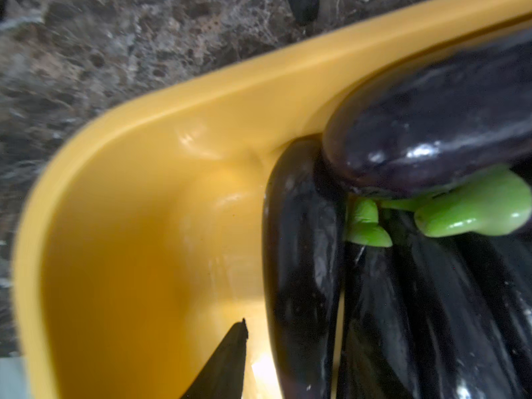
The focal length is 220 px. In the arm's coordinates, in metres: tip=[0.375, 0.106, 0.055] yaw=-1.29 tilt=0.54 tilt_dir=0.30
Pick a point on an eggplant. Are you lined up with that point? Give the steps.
Eggplant: at (301, 259)
Spot straight below the gripper: (293, 332)
Error right in the image ≈ 0.003 m
Error up in the image ≈ 0.031 m
Image right, in the arm's axes = (cos(yaw), sin(yaw)) = (cos(-1.29), sin(-1.29)) = (0.277, -0.961)
Image up, in the arm's axes = (-sin(yaw), cos(yaw)) = (0.961, 0.277)
Move = error right × image right + error up × image up = 0.003 × (0.277, -0.961) + 0.031 × (0.961, 0.277) = (0.031, 0.006) m
New position = tip + move = (0.375, 0.106) + (0.031, 0.006) = (0.406, 0.112) m
Distance to move = √(0.031² + 0.006²) = 0.032 m
Lined up (within 0.02 m)? 0.032 ≥ 0.02, so no
